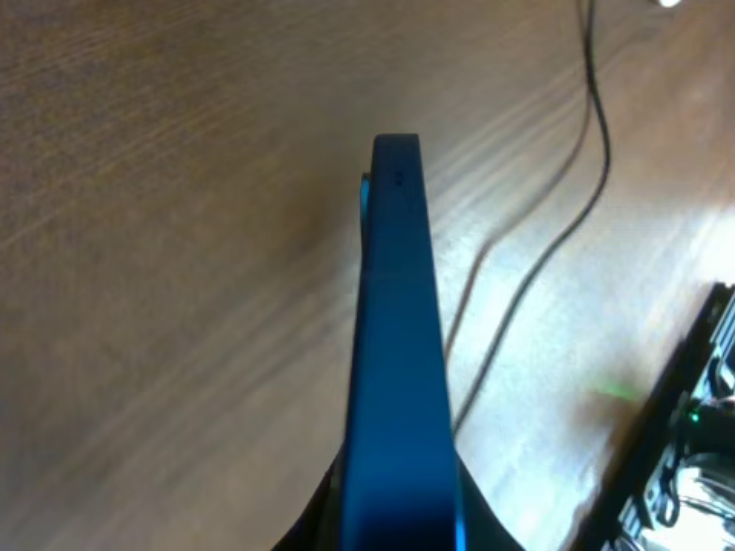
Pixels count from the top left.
Question: Range to pixel 62,331? Use centimetres. Answer in a sentence.
Answer: The depth of pixel 62,331 is 17.1 cm.

Question: Range to pixel 251,153? Use centimetres. Answer in a sentence.
Answer: The depth of pixel 251,153 is 20.2 cm.

Question: Range to pixel 146,65? Use centimetres. Answer in a sentence.
Answer: The depth of pixel 146,65 is 17.7 cm.

Question: Range to pixel 552,502? Use centimetres. Answer in a sentence.
Answer: The depth of pixel 552,502 is 37.0 cm.

Question: Range to pixel 657,26? Use centimetres. Answer in a sentence.
Answer: The depth of pixel 657,26 is 39.4 cm.

Question: Range to pixel 501,358? Use centimetres. Answer in a sentence.
Answer: The depth of pixel 501,358 is 31.3 cm.

